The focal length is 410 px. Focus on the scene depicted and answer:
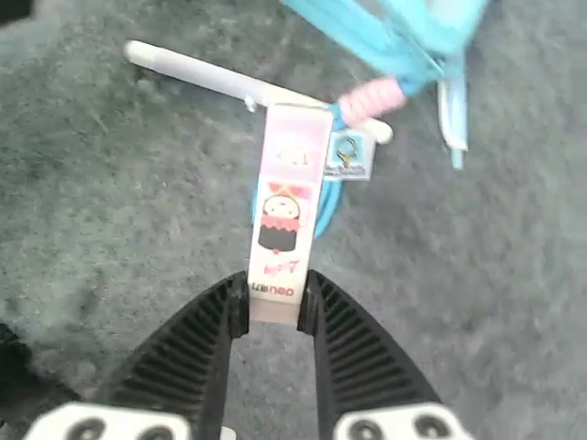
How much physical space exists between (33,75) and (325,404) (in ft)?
0.72

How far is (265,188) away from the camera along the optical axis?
11.7 centimetres

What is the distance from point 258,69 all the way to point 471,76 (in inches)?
4.78

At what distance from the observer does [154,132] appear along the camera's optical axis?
0.22 meters

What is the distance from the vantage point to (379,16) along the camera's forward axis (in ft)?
0.73

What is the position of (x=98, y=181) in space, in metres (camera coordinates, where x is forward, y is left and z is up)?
(0.222, 0.109, 0.021)

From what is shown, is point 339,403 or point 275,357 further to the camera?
point 275,357

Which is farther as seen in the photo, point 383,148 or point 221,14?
point 383,148

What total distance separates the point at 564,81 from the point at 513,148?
4.9cm

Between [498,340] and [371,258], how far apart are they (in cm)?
10.2

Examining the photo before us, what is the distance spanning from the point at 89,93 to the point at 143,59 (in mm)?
35

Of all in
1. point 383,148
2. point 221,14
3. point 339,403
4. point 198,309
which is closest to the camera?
point 339,403

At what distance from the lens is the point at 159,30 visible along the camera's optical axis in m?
0.21

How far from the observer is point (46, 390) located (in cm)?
23.1

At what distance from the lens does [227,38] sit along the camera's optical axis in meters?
0.22

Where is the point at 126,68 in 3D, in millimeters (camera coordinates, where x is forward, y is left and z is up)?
(215, 91, 79)

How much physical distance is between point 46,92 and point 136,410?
19.7 centimetres

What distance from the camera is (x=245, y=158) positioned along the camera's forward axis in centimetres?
22.9

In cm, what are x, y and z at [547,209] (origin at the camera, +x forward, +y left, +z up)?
(25.6, -15.1, 0.7)

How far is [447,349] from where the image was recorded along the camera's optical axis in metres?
0.26

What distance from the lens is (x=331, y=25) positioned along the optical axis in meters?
0.22

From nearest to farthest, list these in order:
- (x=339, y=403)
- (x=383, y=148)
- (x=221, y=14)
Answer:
(x=339, y=403) → (x=221, y=14) → (x=383, y=148)
